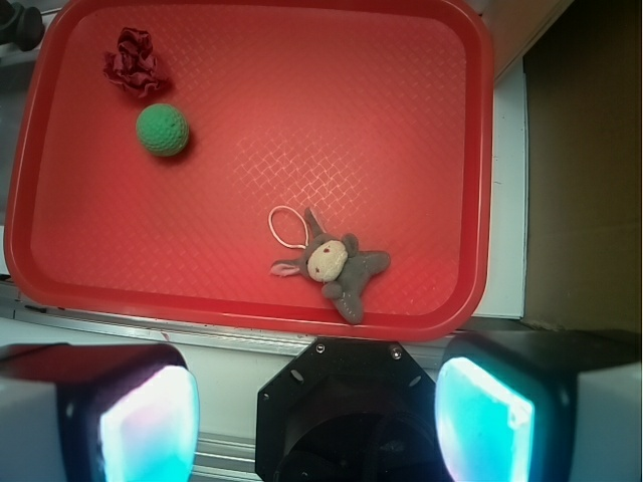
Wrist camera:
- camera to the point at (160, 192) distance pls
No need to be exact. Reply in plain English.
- It's roughly 0.28 m from the lens.
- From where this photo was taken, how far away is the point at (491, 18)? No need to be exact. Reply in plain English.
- Maybe 0.28 m.
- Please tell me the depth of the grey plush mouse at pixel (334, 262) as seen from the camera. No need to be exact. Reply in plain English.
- It's about 0.24 m away.
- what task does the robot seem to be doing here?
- picking up small objects
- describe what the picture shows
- A gripper's view of a red tray holding a green ball, a crumpled dark red piece of material and a small grey plush animal, with two glowing fingertips at the bottom of the frame.
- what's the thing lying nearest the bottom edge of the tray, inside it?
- It's a small grey plush animal with long ears and a loop of cord.
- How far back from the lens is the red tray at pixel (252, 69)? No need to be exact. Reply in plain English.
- The camera is 0.29 m from the red tray at pixel (252, 69).
